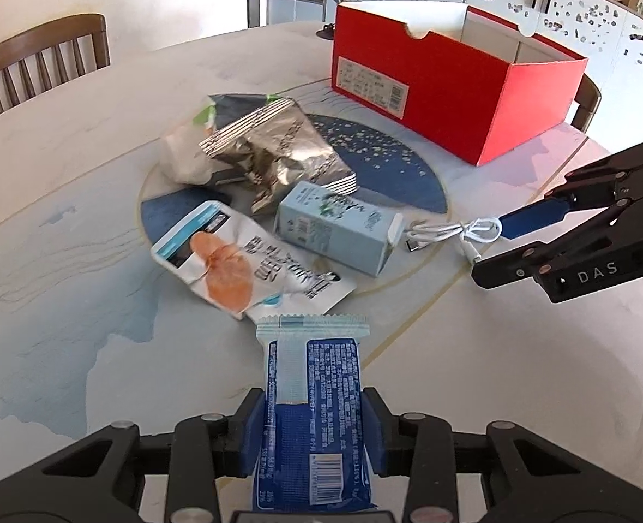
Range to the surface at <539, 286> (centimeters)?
26.2 centimeters
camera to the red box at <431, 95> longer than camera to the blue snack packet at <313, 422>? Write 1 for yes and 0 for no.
1
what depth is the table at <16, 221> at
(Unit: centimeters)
27.5 centimeters
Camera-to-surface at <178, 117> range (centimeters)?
39.4 centimeters
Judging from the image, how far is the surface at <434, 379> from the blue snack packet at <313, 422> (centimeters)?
9.5 centimeters
